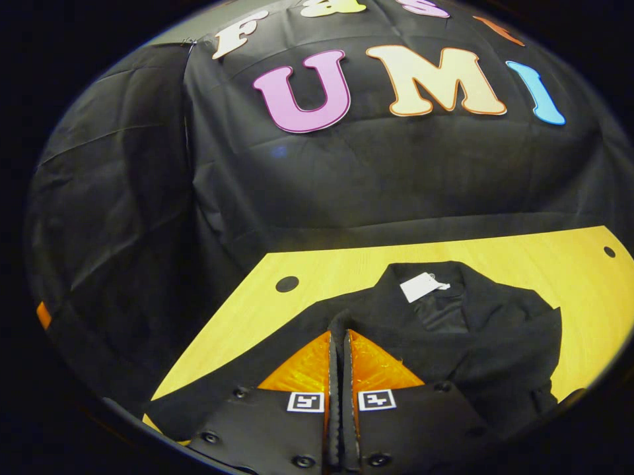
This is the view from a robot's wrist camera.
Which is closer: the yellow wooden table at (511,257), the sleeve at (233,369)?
sleeve

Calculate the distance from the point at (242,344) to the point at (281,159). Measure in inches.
23.0

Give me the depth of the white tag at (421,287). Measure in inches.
12.7

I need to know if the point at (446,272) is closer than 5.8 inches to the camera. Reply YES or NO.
NO

